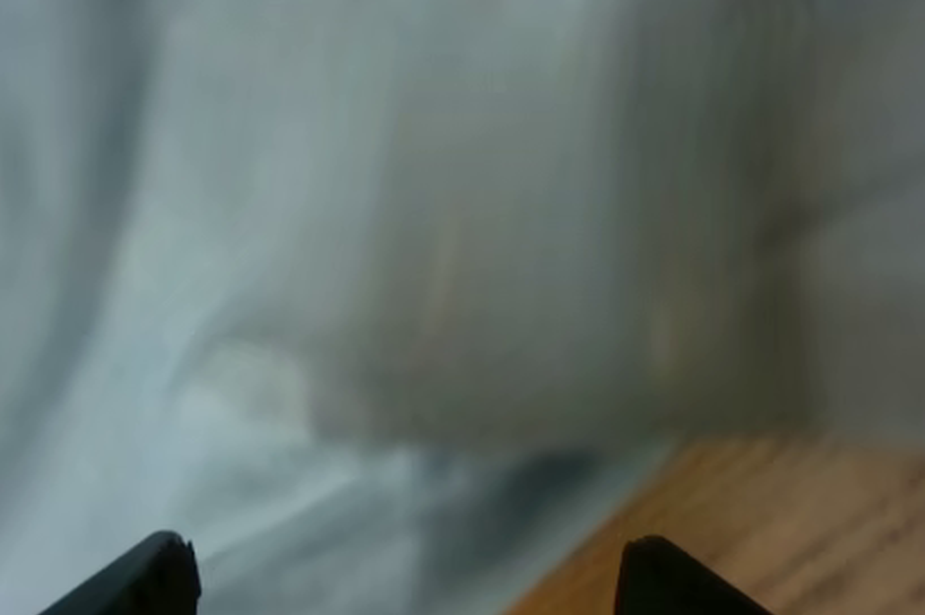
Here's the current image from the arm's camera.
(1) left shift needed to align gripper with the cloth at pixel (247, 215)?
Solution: Yep.
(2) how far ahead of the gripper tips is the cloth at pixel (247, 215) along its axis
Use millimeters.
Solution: 70
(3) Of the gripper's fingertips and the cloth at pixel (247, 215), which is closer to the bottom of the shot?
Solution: The gripper's fingertips.
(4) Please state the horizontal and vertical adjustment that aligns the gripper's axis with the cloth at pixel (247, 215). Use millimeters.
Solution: 32 to the left / 26 up
